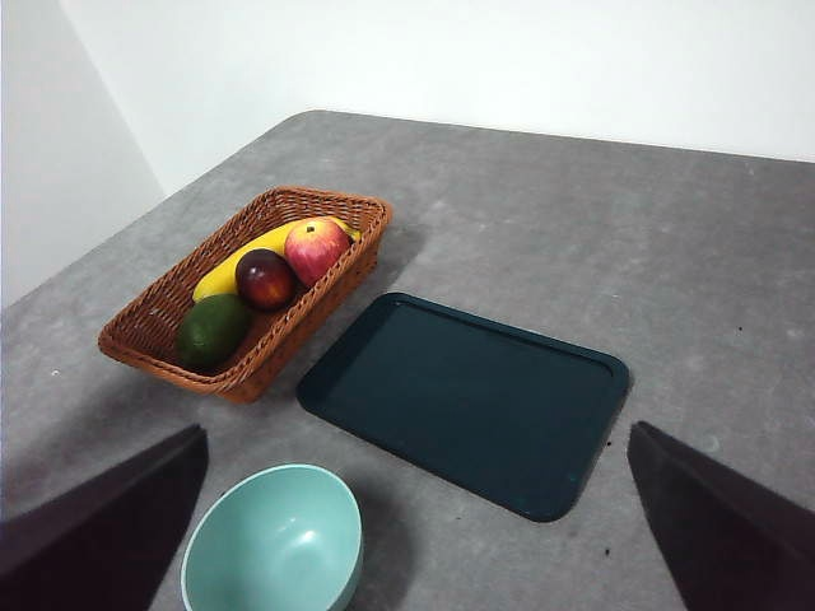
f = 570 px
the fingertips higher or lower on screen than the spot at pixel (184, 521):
higher
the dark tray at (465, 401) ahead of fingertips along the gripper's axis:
32 centimeters
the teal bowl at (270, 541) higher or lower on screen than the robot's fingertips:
lower
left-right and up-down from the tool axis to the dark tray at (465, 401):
4 centimeters right, then 18 centimeters down
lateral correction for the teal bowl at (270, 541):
left
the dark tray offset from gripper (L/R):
4 centimeters right
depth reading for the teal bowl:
42 centimeters
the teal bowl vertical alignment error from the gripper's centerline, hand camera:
24 centimeters down
